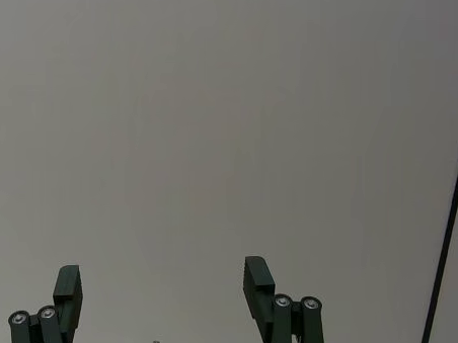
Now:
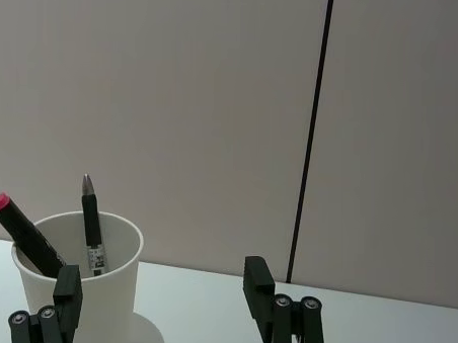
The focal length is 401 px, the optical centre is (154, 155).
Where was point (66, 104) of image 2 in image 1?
[104, 210]
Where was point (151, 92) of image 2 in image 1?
[223, 202]
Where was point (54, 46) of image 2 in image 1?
[94, 135]
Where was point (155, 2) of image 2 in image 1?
[239, 89]
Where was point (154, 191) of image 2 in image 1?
[216, 328]
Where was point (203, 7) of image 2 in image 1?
[305, 99]
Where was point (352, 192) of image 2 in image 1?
out of view
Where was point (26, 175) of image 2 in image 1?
[41, 295]
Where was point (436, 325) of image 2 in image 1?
out of view
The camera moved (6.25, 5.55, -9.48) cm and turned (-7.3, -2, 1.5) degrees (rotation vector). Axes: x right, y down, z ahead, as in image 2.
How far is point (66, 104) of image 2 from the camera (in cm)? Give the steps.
Same point in image 1: (104, 210)
Lens distortion: small
Corrected for the turn = (104, 210) rotated by (7.3, 2, -1.5) degrees = (119, 160)
Disparity in y = 160 - 104 = 56 px
Pixels from centre = 160 - 155 = 5 px
Depth = (focal length * move down - pixels from centre * move ahead) / disparity = (401 * 5.55 - 5 * (-9.48)) / 56 = (2225.55 - (-47.4)) / 56 = 2272.95 / 56 = 40.6 cm
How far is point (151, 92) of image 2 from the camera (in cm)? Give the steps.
Same point in image 1: (223, 202)
Lens distortion: small
Corrected for the turn = (223, 202) rotated by (7.3, 2, -1.5) degrees = (238, 149)
Disparity in x = 238 - 151 = 87 px
Pixels from centre = 238 - 154 = 84 px
Depth = (focal length * move right - pixels from centre * move ahead) / disparity = (401 * 6.25 - 84 * (-9.48)) / 87 = (2506.25 - (-796.32)) / 87 = 3302.57 / 87 = 38.0 cm
